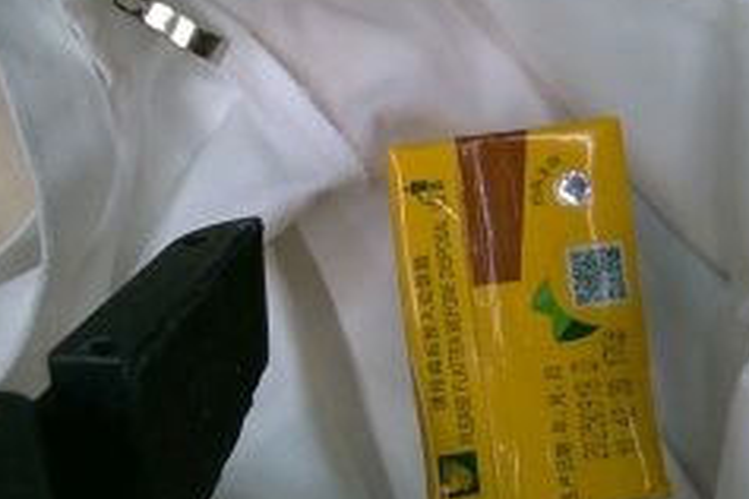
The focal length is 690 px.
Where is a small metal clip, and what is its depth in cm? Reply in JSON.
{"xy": [203, 42], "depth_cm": 19.9}
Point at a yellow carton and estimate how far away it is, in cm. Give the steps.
Pixel: (510, 200)
Endpoints: (408, 341), (640, 309)
Apparent size = √((640 - 408)² + (341 - 309)²) = 234 px
Real size ≈ 3.8 cm
Depth = focal length × real size / apparent size = 690 × 3.8 / 234 = 11.2 cm
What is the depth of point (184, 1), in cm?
20.0
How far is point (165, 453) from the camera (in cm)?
6.8
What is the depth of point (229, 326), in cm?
8.3
